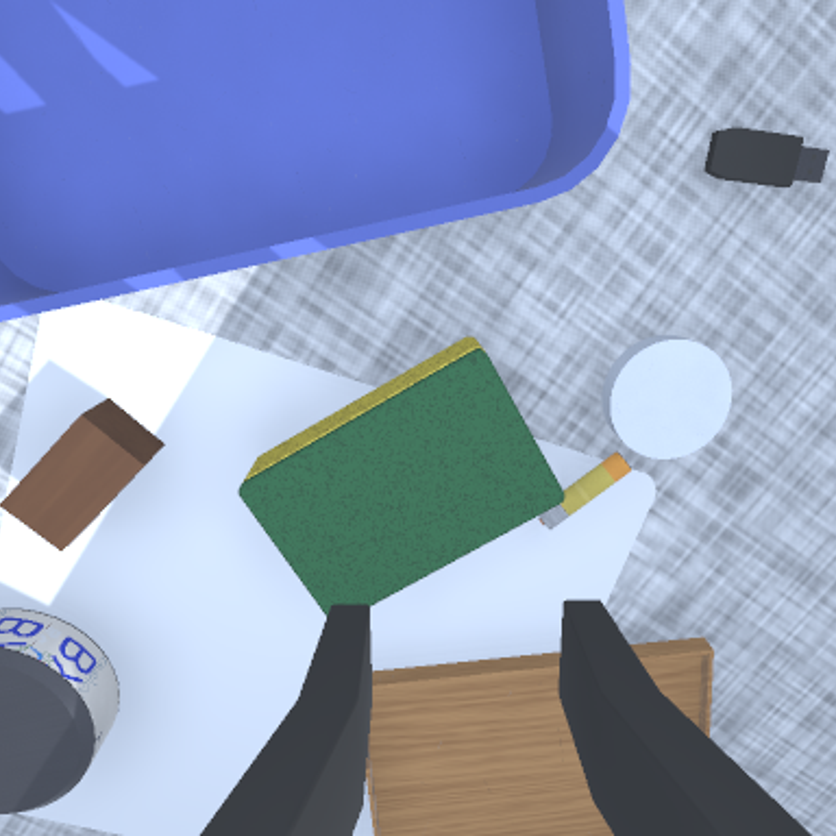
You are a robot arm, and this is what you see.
Question: Does reaching the can mean moving the hand left or right?
A) left B) right
Answer: A

Question: Along the approach direction, how far must the gripper still advance to reach the bin located at (210, 136)?
A) 0.146 metres B) 0.310 metres C) 0.659 metres
Answer: A

Question: Say the move that gets the fingers lined up with the bin located at (210, 136).
A) right: 0.085 metres, up: 0.119 metres B) left: 0.085 metres, down: 0.119 metres C) left: 0.085 metres, up: 0.119 metres D) right: 0.085 metres, down: 0.119 metres
Answer: C

Question: the block located at (81, 473) less than 0.09 metres from the end effector fingertips
A) Yes B) No
Answer: B

Question: Nearer to the end effector: the tray located at (499, 743) or the cap?
A) the tray B) the cap
Answer: B

Question: how much further does the gripper need to advance to be level with the spot at pixel (292, 321)
A) 0.069 metres B) 0.151 metres C) 0.047 metres D) 0.102 metres
Answer: B

